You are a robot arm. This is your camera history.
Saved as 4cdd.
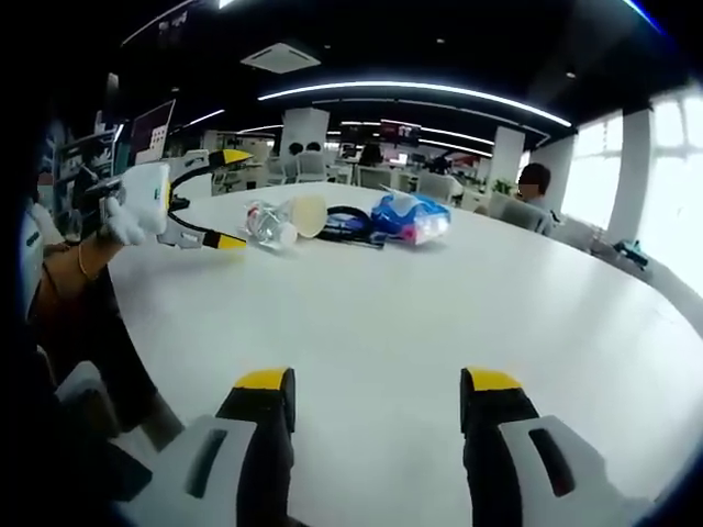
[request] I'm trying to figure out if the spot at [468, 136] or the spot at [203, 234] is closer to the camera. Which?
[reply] spot at [203, 234]
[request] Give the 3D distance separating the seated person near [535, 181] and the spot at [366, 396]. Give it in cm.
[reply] 192.3
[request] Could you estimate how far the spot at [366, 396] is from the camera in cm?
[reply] 14.4
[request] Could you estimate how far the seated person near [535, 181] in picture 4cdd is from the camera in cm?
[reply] 136.7
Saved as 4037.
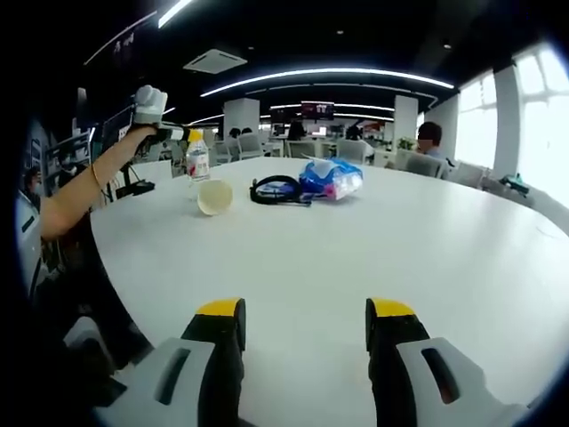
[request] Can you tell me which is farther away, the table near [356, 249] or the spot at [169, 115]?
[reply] spot at [169, 115]
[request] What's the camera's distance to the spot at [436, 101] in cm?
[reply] 371.1
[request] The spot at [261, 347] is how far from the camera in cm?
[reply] 12.3
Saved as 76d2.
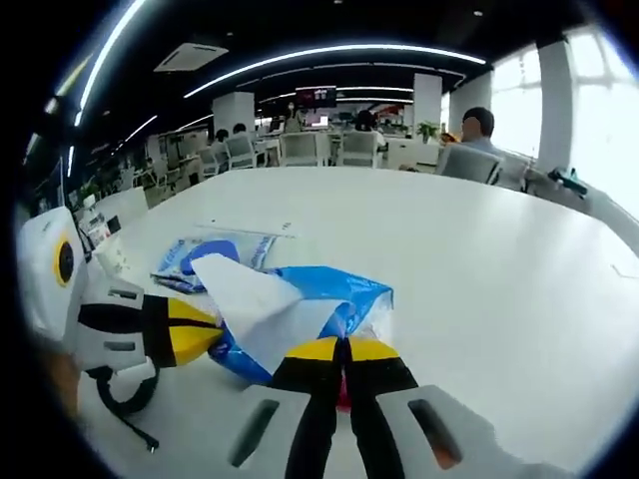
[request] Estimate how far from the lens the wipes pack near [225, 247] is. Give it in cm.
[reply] 30.3
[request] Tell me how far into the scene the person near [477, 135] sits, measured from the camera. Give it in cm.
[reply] 105.1
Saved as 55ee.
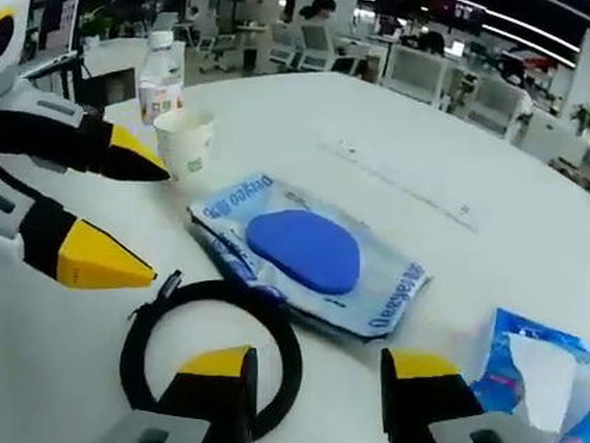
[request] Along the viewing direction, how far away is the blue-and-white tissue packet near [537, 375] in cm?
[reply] 11.7
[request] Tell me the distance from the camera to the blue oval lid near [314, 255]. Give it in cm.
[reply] 25.2
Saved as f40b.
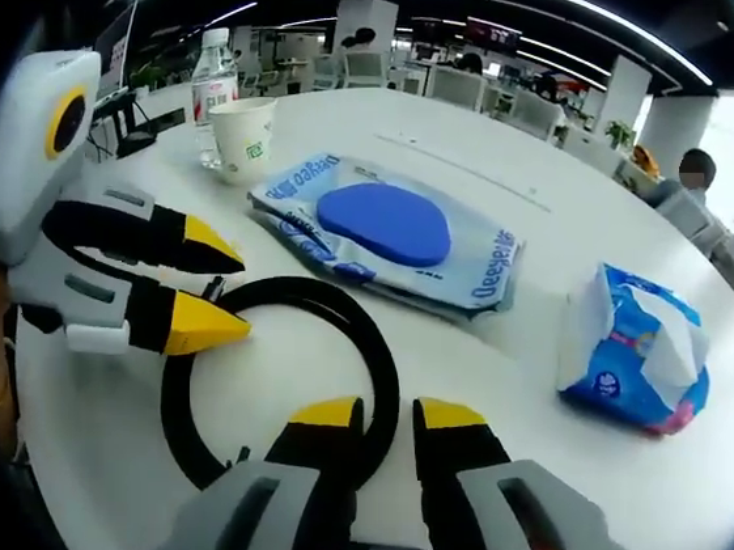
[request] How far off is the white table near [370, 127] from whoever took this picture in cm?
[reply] 44.8
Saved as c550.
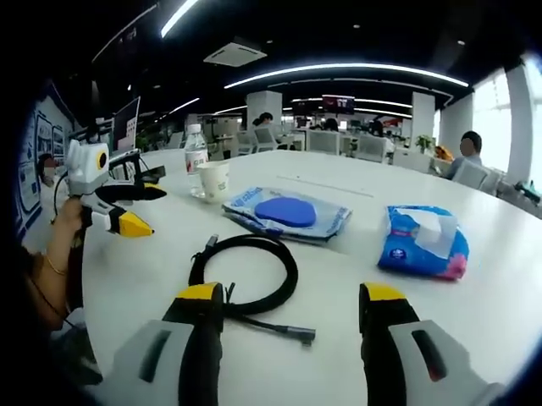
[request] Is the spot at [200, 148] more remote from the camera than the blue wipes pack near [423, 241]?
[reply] yes
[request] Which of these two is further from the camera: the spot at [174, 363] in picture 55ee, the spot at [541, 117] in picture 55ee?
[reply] spot at [541, 117] in picture 55ee
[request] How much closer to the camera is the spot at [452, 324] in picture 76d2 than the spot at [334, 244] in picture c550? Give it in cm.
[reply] 5.2
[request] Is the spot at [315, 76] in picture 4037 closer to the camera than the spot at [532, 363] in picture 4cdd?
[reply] no
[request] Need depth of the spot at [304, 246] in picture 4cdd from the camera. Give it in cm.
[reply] 36.8
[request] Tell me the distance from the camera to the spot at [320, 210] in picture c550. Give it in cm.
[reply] 30.7
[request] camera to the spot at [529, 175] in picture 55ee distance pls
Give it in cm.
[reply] 54.3
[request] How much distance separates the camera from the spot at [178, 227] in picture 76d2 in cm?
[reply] 43.1
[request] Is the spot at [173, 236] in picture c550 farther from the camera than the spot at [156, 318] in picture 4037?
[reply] yes
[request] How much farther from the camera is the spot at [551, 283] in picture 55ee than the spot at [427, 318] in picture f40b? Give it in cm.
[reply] 10.3
